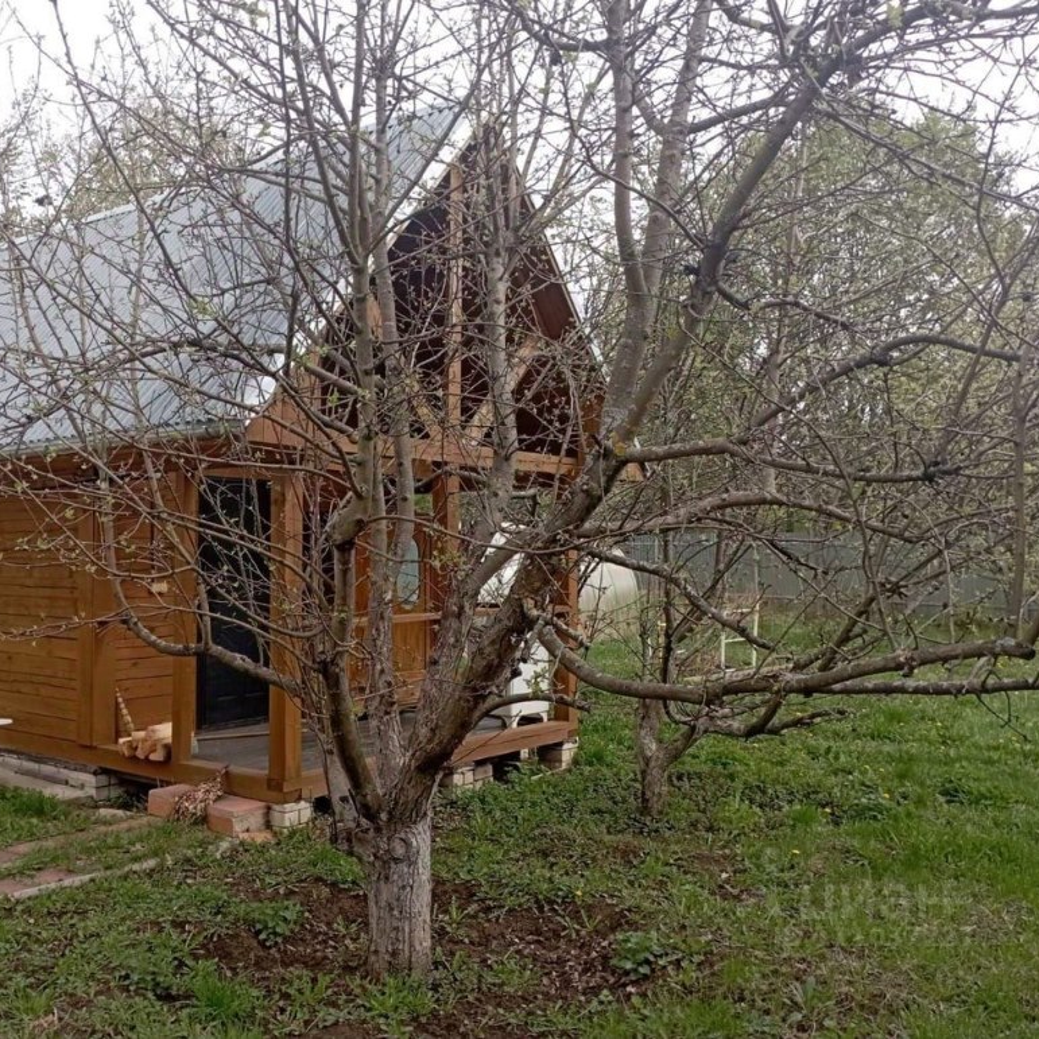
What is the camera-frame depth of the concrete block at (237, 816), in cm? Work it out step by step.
Edges: (206, 816), (268, 816)
True size across the line of sight ≈ 37.0 cm
Size in pixels = 268 - 206 = 62 px
Focal length ≈ 1070 px
Distance = focal length * true size / size in pixels = 1070 * 37.0 / 62 = 638.5 cm
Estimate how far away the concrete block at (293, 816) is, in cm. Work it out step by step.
Edges: (268, 818), (313, 813)
True size across the line of sight ≈ 27.2 cm
Size in pixels = sqrt((313 - 268)^2 + (818 - 813)^2) = 45 px
Distance = focal length * true size / size in pixels = 1070 * 27.2 / 45 = 646.8 cm
